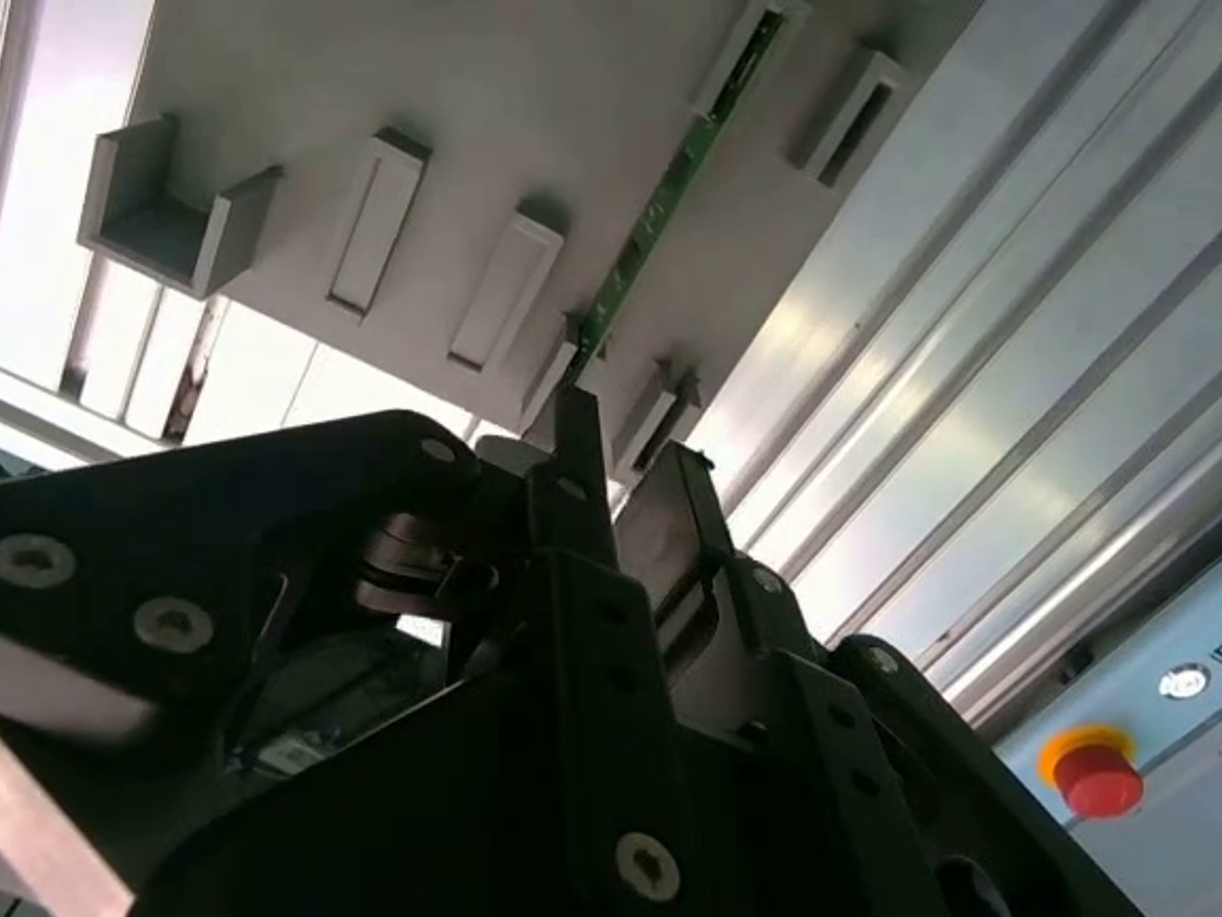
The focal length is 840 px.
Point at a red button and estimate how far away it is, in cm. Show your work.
Location: (1097, 780)
Opposite edges: (1098, 746), (1098, 818)
Size in pixels = 818 - 746 = 72 px
Real size: about 2.8 cm
Depth = focal length * real size / size in pixels = 840 * 2.8 / 72 = 32.7 cm
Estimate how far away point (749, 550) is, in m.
0.34
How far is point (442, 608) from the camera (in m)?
0.11
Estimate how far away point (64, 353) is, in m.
0.31
